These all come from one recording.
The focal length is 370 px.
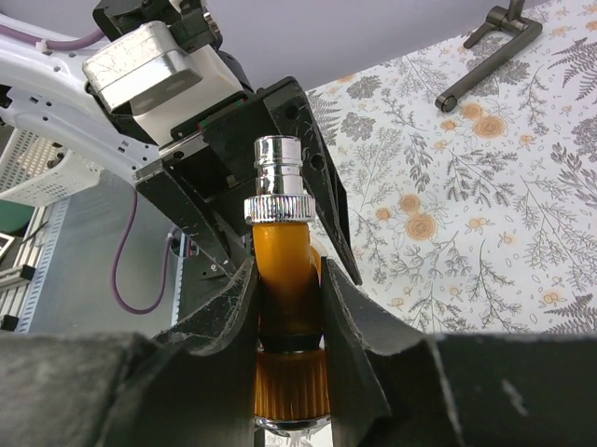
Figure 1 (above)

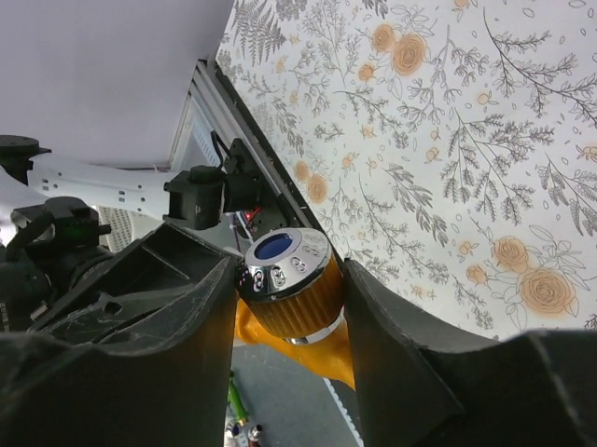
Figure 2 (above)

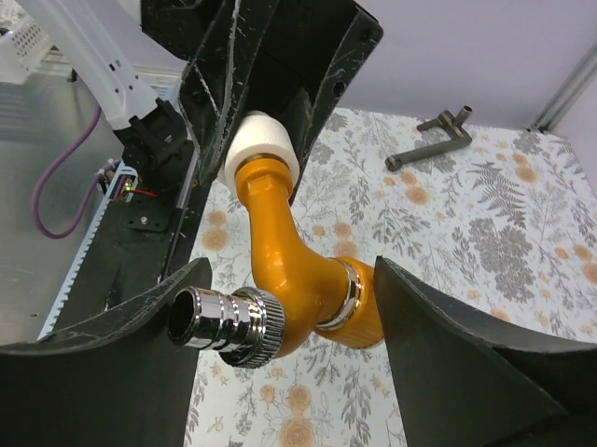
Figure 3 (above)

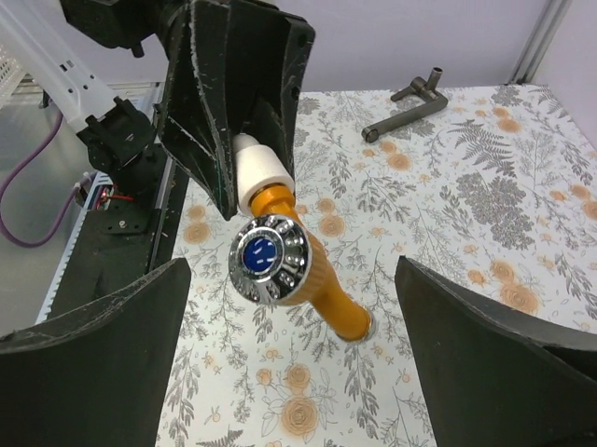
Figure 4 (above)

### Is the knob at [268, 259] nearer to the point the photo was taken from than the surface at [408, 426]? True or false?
true

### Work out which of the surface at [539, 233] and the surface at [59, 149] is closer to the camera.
the surface at [539, 233]

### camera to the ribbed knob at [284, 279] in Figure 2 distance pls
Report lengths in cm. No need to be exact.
13 cm

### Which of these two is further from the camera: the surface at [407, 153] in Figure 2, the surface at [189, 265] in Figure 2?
the surface at [407, 153] in Figure 2

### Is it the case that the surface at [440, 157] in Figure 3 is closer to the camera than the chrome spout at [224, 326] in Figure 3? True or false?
false

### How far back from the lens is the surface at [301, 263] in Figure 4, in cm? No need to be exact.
14 cm

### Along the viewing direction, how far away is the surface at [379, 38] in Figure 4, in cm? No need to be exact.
73 cm

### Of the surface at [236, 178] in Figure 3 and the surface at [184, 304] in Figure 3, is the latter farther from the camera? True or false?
false

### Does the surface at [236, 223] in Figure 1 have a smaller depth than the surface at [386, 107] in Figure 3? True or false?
true

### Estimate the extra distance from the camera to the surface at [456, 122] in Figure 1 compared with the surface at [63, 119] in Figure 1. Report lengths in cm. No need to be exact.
11 cm

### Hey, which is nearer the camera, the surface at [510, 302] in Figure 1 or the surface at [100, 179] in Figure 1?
the surface at [510, 302] in Figure 1

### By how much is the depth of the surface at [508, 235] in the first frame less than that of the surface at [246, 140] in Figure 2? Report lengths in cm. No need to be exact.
18 cm

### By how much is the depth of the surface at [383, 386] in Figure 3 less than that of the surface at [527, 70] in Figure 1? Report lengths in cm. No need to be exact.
8 cm

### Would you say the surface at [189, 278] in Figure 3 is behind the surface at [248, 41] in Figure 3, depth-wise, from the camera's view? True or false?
false

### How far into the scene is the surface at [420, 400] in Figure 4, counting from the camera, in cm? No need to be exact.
40 cm

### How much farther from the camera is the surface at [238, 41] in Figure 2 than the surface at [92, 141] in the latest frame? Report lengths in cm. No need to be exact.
13 cm

